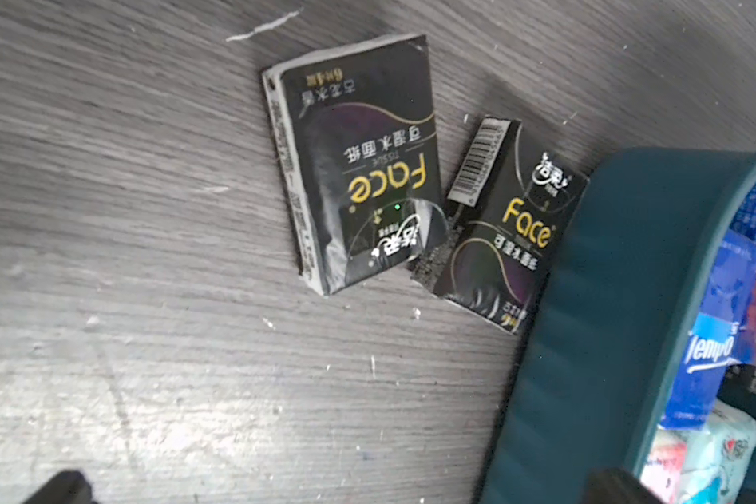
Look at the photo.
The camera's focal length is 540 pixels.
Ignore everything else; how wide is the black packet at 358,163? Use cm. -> about 4.7 centimetres
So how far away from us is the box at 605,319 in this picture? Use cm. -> about 19.9 centimetres
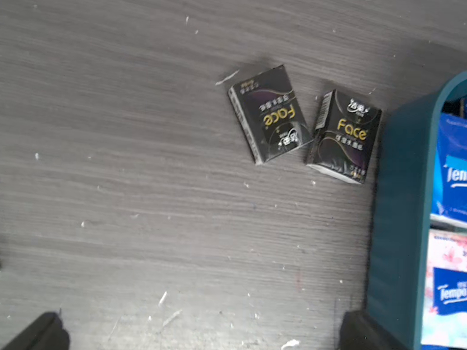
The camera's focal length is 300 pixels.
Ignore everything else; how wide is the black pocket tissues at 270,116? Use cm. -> about 4.9 centimetres
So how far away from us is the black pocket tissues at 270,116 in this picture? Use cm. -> about 23.7 centimetres
